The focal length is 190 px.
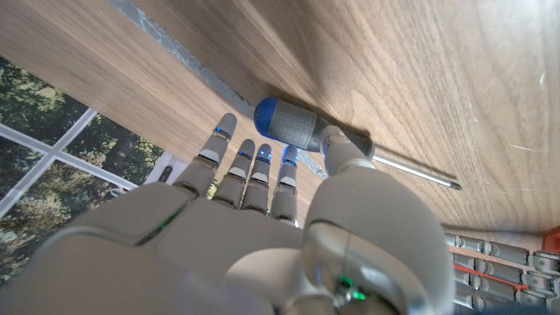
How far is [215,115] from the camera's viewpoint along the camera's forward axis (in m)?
0.232

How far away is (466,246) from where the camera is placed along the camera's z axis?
0.269 meters

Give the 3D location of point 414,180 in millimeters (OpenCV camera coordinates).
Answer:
(151, 17, 225)

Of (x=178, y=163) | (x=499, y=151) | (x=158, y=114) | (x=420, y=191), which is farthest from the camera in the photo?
(x=178, y=163)

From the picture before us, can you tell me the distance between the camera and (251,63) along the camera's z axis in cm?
15.7

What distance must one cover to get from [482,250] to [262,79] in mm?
346

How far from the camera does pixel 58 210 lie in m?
0.275

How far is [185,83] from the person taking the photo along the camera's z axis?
7.87 inches

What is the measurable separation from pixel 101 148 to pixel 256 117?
12.47 inches

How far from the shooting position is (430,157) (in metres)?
0.185

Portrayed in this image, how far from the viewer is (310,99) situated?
170 millimetres

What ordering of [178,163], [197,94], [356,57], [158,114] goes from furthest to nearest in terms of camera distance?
[178,163], [158,114], [197,94], [356,57]

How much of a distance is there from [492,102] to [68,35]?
14.29 inches

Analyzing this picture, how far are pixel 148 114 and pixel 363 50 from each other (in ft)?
0.940

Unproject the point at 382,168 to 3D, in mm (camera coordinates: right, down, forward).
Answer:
(113, 4, 223)

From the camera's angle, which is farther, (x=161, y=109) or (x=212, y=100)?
(x=161, y=109)

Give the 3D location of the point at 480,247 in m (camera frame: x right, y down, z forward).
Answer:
(0.264, 0.102, 0.260)

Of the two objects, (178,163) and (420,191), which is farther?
(178,163)

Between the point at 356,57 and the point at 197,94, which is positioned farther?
the point at 197,94

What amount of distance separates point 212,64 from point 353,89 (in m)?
0.120

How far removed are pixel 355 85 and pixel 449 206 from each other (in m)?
0.214

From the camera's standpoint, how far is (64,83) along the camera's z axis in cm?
27.3

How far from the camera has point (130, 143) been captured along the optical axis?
348 millimetres
